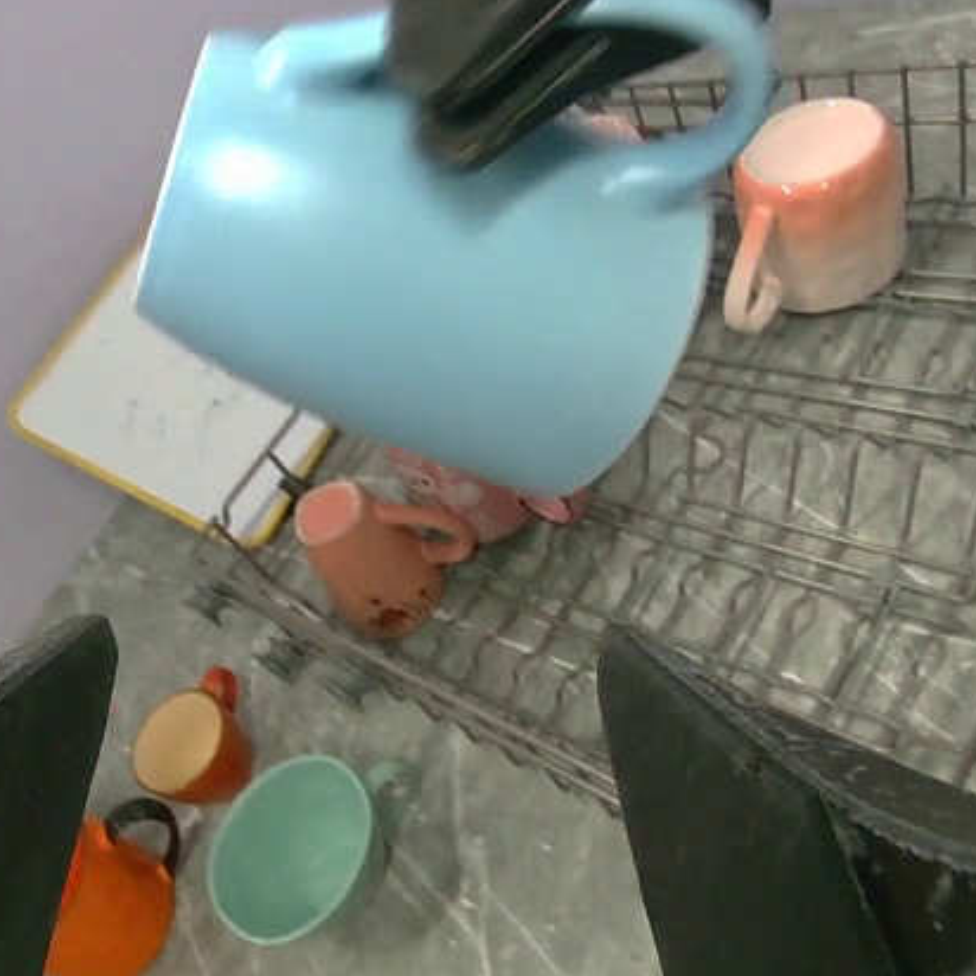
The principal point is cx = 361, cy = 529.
Input: Provide the 3D position vector of the dark handle in the camera's frame, axes x forward, y right, z up, in cm.
Output: (50.3, -11.8, -15.2)
